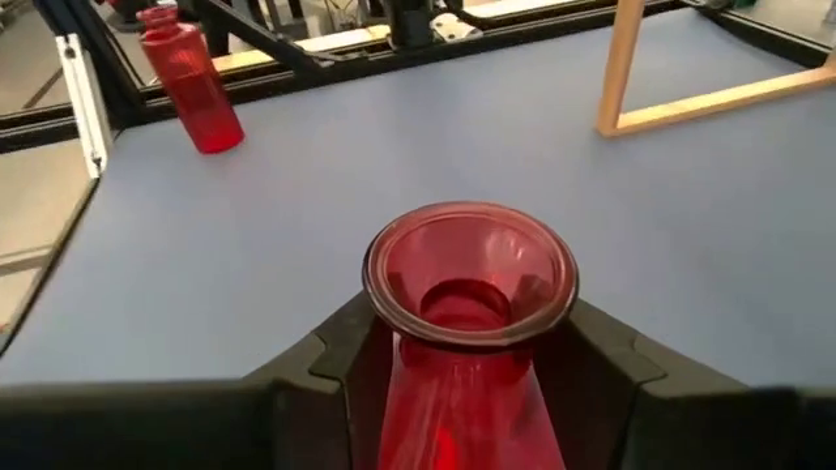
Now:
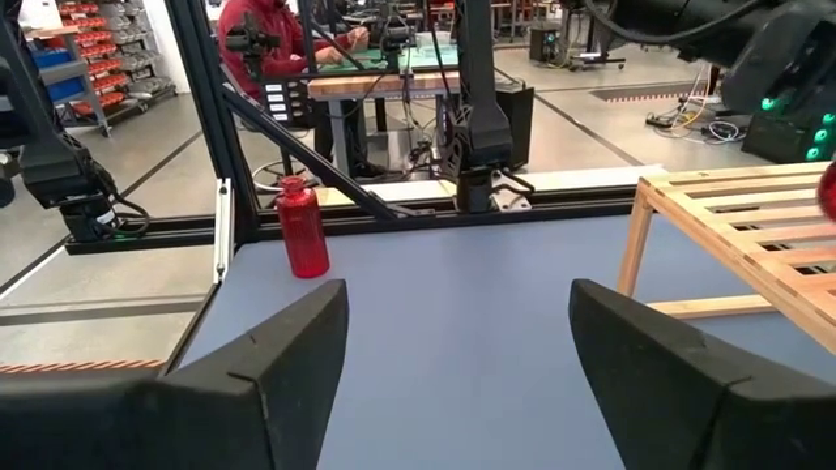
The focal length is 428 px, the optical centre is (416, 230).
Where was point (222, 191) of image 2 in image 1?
[70, 54]
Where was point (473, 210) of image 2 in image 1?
[413, 45]
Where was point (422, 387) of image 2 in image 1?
hidden
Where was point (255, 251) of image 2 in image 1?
[143, 135]
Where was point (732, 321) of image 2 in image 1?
[735, 119]
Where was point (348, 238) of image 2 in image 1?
[263, 102]
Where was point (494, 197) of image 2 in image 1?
[436, 28]
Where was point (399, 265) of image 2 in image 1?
[332, 122]
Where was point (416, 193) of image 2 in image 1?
[340, 42]
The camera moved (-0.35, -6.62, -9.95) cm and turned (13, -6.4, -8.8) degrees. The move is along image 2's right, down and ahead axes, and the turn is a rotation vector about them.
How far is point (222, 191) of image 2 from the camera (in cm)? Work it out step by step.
Match in image 1: (70, 54)
Lens distortion: small
Corrected for the turn = (70, 54) rotated by (-13, 6.4, 8.8) degrees = (182, 128)
Shift in y = 128 - 191 = -63 px
Pixels from centre = 128 - 230 = -102 px
Depth = (focal length × move down - pixels from centre × move ahead) / shift = (428 × (-6.62) - (-102) × (-9.95)) / (-63) = (-2833.36 - 1014.9) / (-63) = -3848.26 / (-63) = 61.1 cm
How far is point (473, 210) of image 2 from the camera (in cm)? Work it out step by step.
Match in image 1: (413, 45)
Lens distortion: small
Corrected for the turn = (413, 45) rotated by (-13, 6.4, 8.8) degrees = (479, 155)
Shift in y = 155 - 210 = -55 px
Pixels from centre = 155 - 230 = -75 px
Depth = (focal length × move down - pixels from centre × move ahead) / shift = (428 × (-6.62) - (-75) × (-9.95)) / (-55) = (-2833.36 - 746.25) / (-55) = -3579.61 / (-55) = 65.1 cm
